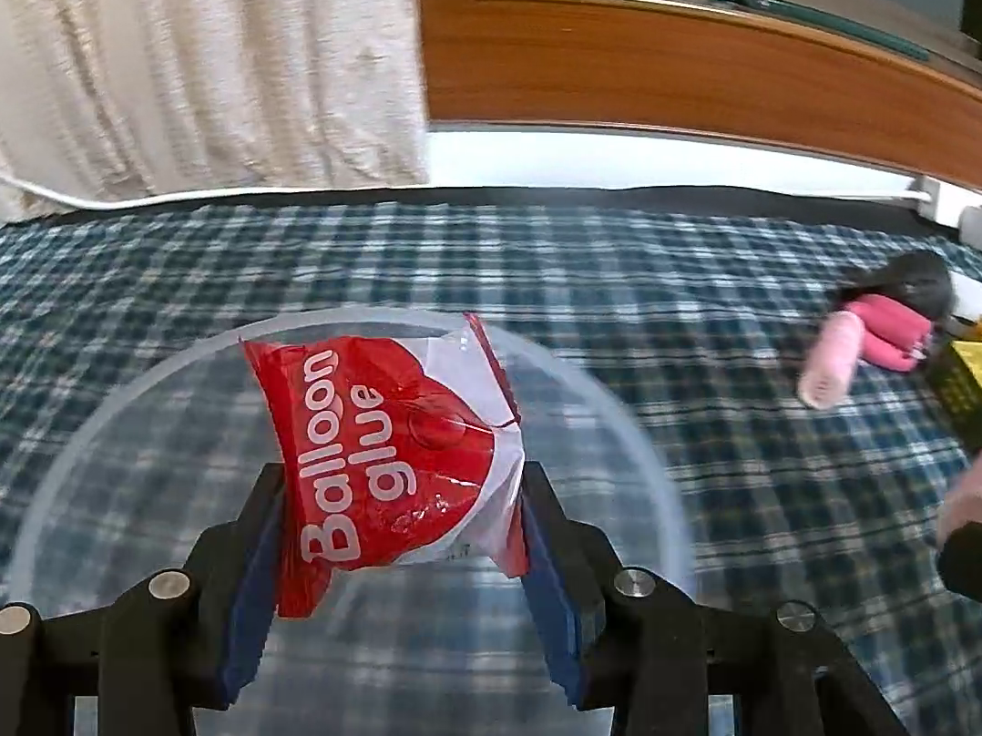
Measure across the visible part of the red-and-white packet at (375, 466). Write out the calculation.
True size ≈ 4.9 cm
Edge pixels: (286, 478), (523, 448)
Size in the image = √((523 − 286)² + (478 − 448)²) = 239 px
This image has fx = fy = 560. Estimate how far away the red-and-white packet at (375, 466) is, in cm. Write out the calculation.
Distance from the camera = focal length × true size ÷ size in the image = 560 × 4.9 ÷ 239 = 11.5 cm
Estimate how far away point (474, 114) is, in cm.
42.7
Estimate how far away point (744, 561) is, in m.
0.17
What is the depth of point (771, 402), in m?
0.24
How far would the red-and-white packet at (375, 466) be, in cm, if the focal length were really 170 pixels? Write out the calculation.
Distance from the camera = focal length × true size ÷ size in the image = 170 × 4.9 ÷ 239 = 3.5 cm
